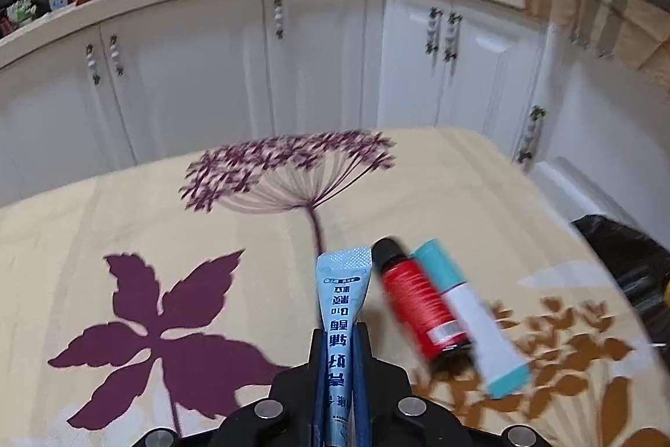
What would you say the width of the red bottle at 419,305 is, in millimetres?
Approx. 21 millimetres.

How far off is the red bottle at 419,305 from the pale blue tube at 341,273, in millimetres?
Approx. 38 millimetres.

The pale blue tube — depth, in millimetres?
Approx. 144 millimetres.

